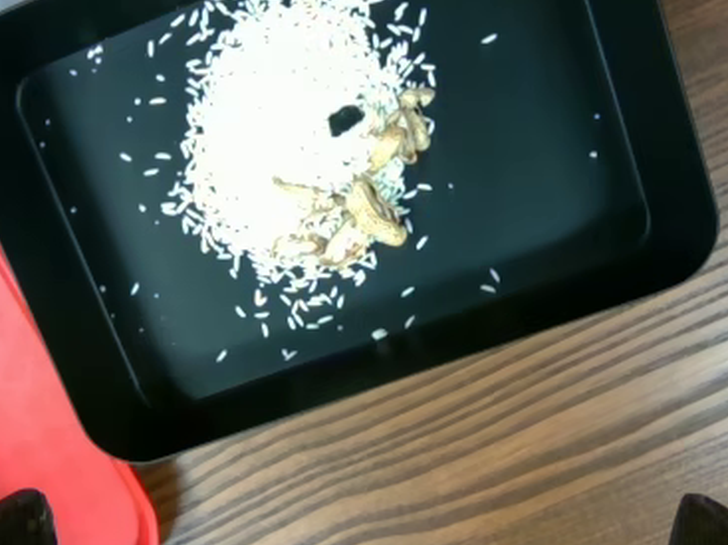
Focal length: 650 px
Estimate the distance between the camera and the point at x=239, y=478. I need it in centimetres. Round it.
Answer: 31
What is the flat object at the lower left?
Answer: It is a smooth, flat red object with rounded corners, only partly in view.
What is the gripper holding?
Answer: Nothing
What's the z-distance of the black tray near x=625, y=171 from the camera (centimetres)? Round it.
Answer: 28
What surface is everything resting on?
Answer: A brown wood-grain surface
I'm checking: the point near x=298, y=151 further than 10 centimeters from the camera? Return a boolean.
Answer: true
